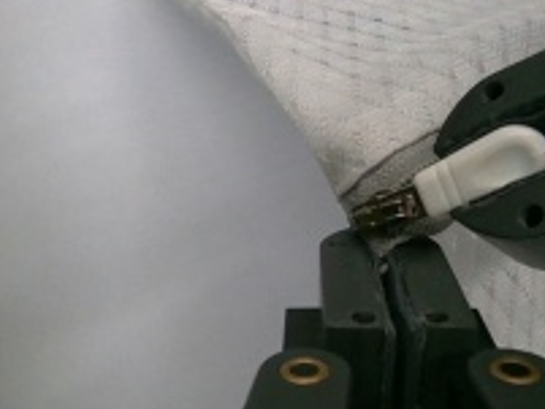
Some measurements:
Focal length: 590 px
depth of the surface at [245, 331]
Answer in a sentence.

The surface at [245, 331] appears at a camera distance of 15 centimetres.

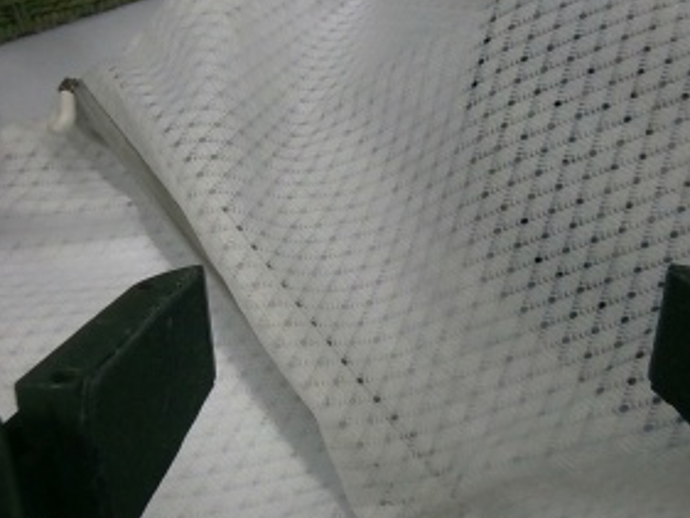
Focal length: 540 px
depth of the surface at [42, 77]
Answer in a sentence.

The surface at [42, 77] appears at a camera distance of 24 centimetres.

